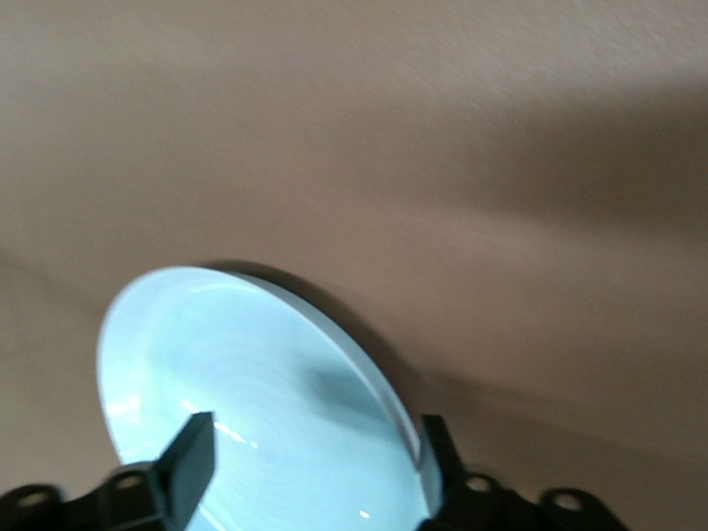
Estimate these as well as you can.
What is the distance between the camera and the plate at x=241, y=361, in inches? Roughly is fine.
8 in
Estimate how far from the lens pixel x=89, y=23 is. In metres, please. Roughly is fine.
0.19 m
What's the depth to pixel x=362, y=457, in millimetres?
185 mm
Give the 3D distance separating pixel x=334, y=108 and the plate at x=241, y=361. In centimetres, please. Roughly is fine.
12 cm
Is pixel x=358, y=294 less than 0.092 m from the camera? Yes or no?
No
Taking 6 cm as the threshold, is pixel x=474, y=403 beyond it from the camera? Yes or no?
Yes
